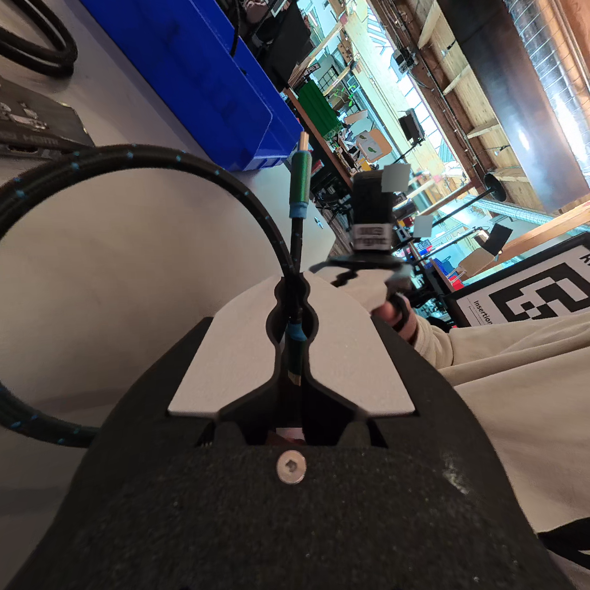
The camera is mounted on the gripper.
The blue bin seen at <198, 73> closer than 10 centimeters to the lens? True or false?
false
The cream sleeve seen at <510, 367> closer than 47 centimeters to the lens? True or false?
true
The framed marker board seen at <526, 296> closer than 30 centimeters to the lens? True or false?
false
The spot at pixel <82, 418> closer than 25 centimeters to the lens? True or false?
true
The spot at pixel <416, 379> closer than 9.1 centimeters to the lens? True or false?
true
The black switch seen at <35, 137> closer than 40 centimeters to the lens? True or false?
true
